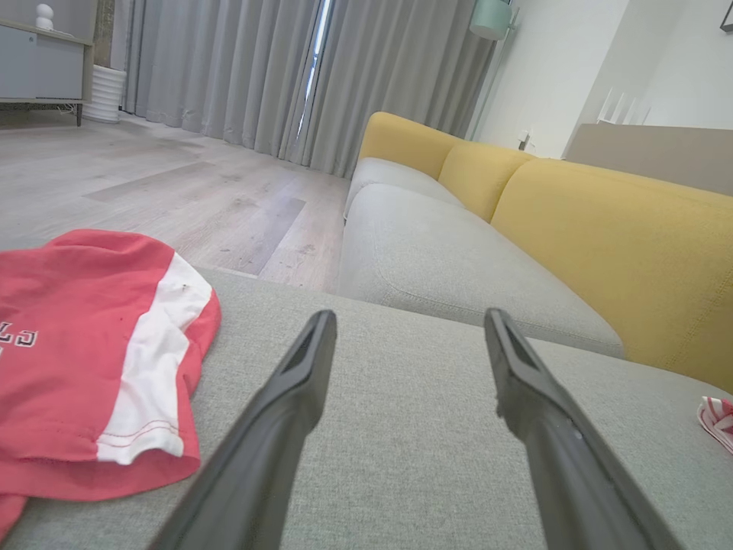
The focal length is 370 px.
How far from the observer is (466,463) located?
0.241 metres

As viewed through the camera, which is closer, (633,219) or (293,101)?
(633,219)

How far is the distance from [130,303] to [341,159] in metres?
3.481

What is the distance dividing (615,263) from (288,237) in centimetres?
127.7

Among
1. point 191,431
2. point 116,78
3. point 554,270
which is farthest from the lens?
point 116,78

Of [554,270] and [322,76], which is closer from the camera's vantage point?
[554,270]

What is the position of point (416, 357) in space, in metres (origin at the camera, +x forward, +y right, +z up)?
(0.350, 0.048, -0.078)

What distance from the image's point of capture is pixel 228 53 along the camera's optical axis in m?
3.295

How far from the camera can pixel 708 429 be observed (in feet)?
1.183

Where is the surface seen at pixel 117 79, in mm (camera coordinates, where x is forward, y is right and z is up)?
(2717, -1683, 1327)

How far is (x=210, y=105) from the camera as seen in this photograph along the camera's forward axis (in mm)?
3399

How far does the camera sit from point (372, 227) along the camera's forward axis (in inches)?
38.02

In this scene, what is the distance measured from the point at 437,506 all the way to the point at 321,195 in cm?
254.7

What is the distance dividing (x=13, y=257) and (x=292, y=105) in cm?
352.8

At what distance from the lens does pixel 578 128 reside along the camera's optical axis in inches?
67.88

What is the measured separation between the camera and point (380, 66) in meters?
3.327

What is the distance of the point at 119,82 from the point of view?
2.735 metres

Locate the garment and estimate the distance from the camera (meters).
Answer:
[33, 358], 0.205 meters
